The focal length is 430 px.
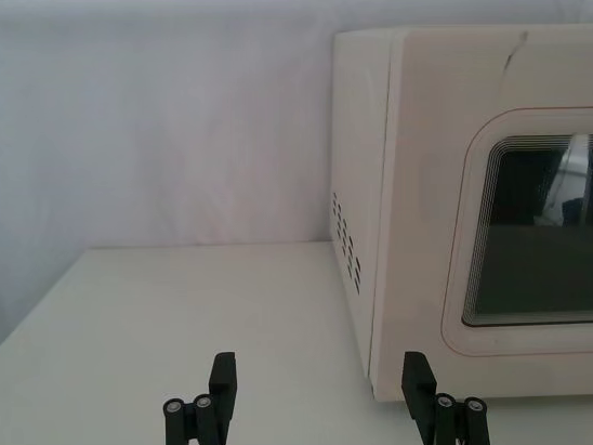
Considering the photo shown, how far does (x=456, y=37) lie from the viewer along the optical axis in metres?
0.204

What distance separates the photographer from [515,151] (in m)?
0.230

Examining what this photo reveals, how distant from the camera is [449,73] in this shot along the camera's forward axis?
210 mm

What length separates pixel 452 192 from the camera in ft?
0.777

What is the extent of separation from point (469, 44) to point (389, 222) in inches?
3.91

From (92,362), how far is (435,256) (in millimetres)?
298

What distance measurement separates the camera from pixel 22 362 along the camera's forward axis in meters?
0.368

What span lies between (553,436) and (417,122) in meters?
0.234

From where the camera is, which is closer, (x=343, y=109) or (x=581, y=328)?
(x=581, y=328)

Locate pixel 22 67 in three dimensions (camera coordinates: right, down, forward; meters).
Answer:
(-0.304, -0.172, 0.468)

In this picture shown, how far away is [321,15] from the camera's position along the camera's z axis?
455 millimetres

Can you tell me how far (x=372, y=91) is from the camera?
0.886 feet

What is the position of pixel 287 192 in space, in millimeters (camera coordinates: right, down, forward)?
(-12, -38, 537)

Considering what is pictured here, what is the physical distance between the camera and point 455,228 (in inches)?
9.73

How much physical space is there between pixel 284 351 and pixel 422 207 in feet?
0.646

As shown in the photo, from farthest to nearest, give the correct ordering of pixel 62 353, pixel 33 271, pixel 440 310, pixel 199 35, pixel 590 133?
pixel 33 271
pixel 199 35
pixel 62 353
pixel 440 310
pixel 590 133

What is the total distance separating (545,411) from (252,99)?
1.320 feet

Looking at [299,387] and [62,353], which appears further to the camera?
[62,353]

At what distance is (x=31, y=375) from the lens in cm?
35.3

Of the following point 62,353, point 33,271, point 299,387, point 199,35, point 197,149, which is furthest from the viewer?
point 33,271

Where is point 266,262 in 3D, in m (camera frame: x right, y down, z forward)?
(-0.036, 0.048, 0.518)

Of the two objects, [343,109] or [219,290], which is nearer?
[343,109]

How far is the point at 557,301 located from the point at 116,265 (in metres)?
0.457
